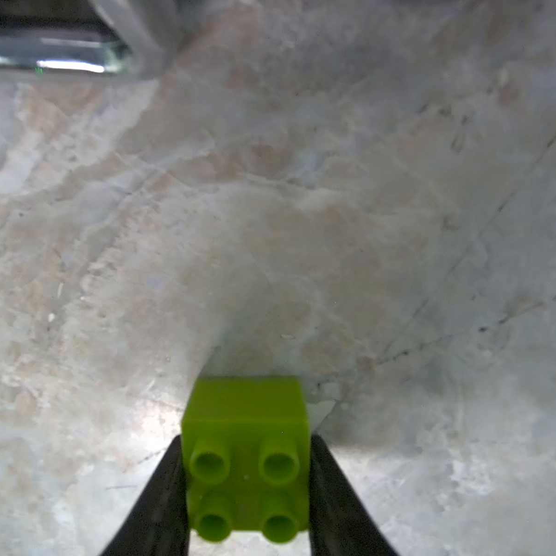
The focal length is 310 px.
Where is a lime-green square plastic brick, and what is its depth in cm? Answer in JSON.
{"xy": [246, 425], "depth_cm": 7.5}
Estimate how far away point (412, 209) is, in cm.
8.2
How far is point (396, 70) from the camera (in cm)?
7.6
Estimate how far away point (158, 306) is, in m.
0.09
